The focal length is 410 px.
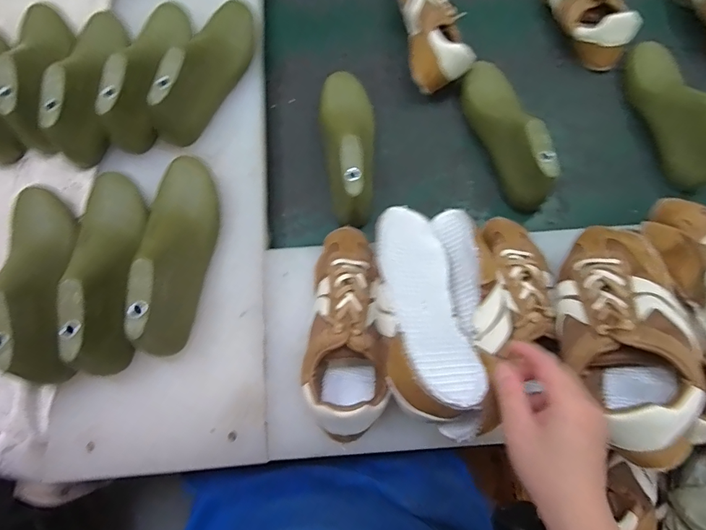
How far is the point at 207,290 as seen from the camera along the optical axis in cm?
48.5

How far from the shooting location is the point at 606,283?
410 millimetres

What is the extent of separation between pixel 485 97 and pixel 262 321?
0.44 metres

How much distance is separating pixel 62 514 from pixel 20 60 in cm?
76.9

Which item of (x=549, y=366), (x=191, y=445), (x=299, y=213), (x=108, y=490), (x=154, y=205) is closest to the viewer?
(x=549, y=366)

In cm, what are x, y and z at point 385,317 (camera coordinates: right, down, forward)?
(2.9, 4.9, 38.6)

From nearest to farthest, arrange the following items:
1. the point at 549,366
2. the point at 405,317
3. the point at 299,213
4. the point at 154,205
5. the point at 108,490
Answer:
the point at 549,366 → the point at 405,317 → the point at 154,205 → the point at 299,213 → the point at 108,490

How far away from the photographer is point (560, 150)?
64.7 cm

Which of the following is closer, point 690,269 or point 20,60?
point 690,269

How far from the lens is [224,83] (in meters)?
0.57

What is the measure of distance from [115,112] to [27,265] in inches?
8.17

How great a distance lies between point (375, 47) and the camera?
69.6cm

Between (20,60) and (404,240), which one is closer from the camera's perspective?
(404,240)

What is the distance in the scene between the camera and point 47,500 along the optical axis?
46.5 centimetres

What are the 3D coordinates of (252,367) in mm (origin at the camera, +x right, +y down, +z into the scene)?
(-117, 119, 474)

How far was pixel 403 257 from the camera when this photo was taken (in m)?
0.43

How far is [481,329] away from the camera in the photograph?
1.377 ft

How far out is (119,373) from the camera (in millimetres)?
458

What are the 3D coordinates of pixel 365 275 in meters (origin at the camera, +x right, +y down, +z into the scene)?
(0.014, 0.012, 0.462)

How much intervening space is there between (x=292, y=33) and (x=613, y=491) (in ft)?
2.92

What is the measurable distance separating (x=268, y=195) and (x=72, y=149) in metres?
0.25

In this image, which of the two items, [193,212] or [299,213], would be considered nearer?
[193,212]

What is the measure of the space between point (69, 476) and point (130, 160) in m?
0.39
